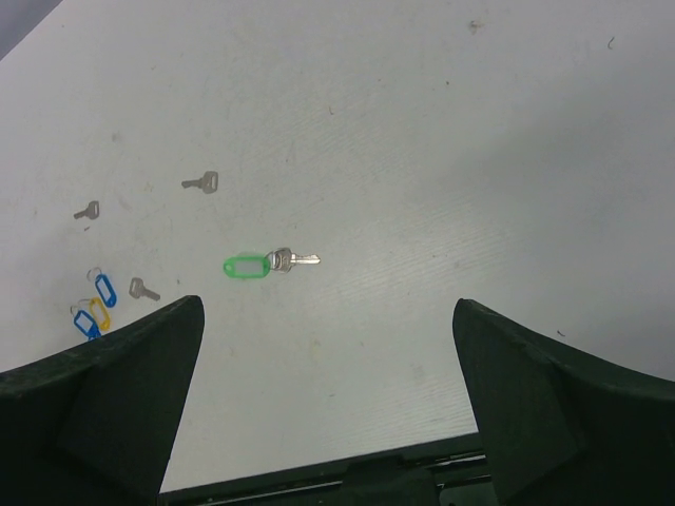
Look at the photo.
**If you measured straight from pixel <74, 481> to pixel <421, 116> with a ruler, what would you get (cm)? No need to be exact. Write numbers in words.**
Thirty-five centimetres

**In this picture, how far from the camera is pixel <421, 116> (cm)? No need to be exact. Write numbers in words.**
Thirty-six centimetres

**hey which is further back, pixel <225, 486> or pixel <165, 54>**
Pixel <165, 54>

